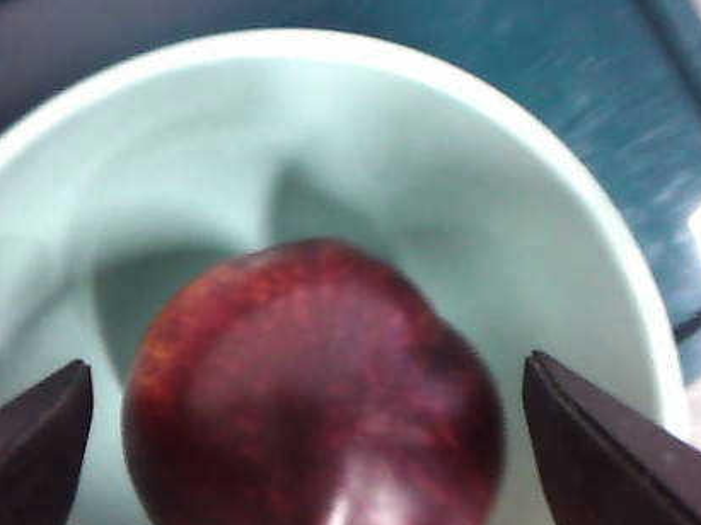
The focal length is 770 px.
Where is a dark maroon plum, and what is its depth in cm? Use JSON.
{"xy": [316, 425], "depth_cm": 10.6}
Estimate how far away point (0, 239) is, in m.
0.122
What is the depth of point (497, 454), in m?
0.116
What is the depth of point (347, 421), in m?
0.107
